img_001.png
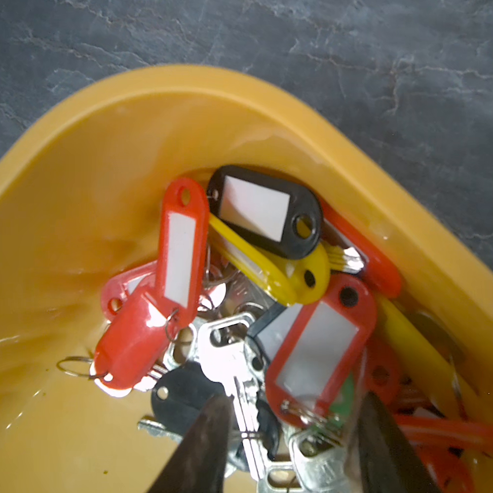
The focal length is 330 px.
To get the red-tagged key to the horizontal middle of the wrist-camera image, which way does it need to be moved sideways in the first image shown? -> left
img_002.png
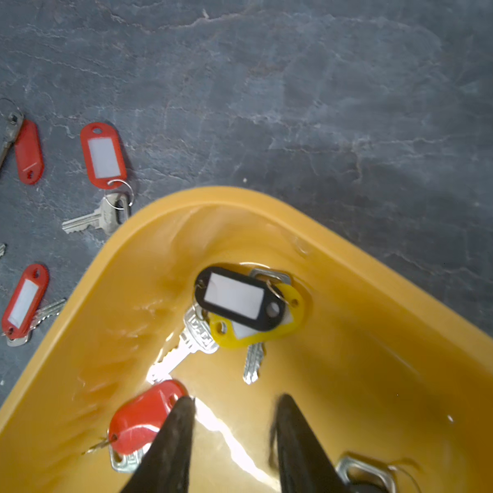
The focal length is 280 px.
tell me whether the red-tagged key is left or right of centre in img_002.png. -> left
